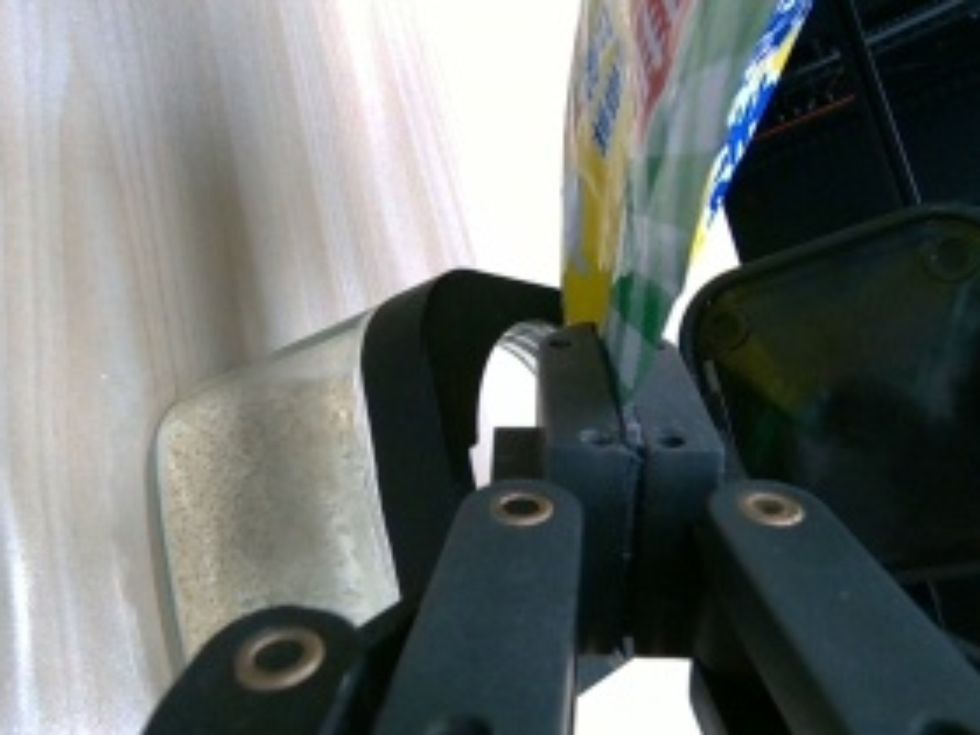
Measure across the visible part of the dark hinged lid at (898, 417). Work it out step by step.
True size ≈ 7.6 cm
Edges: (829, 236), (959, 576)
Apparent size = √((959 − 829)² + (576 − 236)²) = 364 px
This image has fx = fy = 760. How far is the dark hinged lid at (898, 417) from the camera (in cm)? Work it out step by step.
Distance = focal length × true size ÷ apparent size = 760 × 7.6 ÷ 364 = 15.9 cm
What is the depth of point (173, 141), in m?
0.190
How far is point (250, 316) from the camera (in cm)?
19.4
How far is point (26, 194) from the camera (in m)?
0.156
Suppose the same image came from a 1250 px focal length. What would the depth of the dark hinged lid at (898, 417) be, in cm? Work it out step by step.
Distance = focal length × true size ÷ apparent size = 1250 × 7.6 ÷ 364 = 26.1 cm
